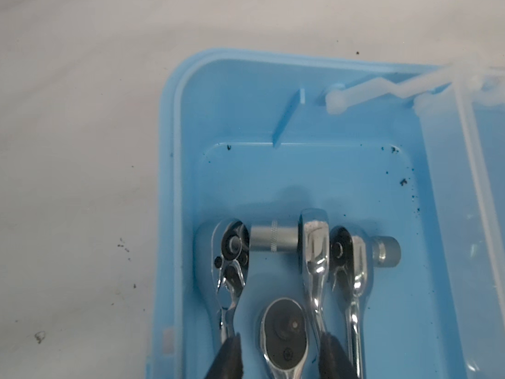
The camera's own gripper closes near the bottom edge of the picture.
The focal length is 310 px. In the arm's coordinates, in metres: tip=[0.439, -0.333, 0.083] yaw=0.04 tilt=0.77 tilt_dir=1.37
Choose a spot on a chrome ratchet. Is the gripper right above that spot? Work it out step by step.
Chrome ratchet: at (282, 322)
Where the gripper would land: (250, 325)
Offset right in the image ≈ 0.015 m
Offset up in the image ≈ 0.002 m
Image right, in the arm's axes = (cos(yaw), sin(yaw)) = (cos(0.04), sin(0.04)) = (0.999, 0.040)
Image up, in the arm's axes = (-sin(yaw), cos(yaw)) = (-0.040, 0.999)
Move = offset right × image right + offset up × image up = 0.015 × (0.999, 0.040) + 0.002 × (-0.040, 0.999) = (0.015, 0.003) m
Goal = tip + move = (0.439, -0.333) + (0.015, 0.003) = (0.454, -0.330) m
Distance to move = √(0.015² + 0.003²) = 0.015 m
Lined up (within 0.02 m)? 0.015 < 0.02, so yes
